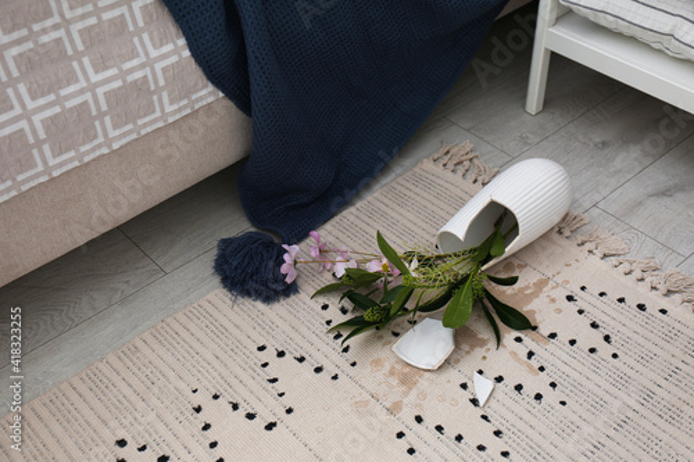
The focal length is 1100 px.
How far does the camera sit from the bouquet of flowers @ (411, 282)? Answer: Estimated at 1.538m.
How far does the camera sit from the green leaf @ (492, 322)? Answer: Estimated at 1.542m.
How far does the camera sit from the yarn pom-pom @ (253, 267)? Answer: Estimated at 1.640m.
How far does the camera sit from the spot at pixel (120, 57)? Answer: Estimated at 1.471m.
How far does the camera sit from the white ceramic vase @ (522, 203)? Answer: Estimated at 1.581m.
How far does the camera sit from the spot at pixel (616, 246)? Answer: Estimated at 1.662m.
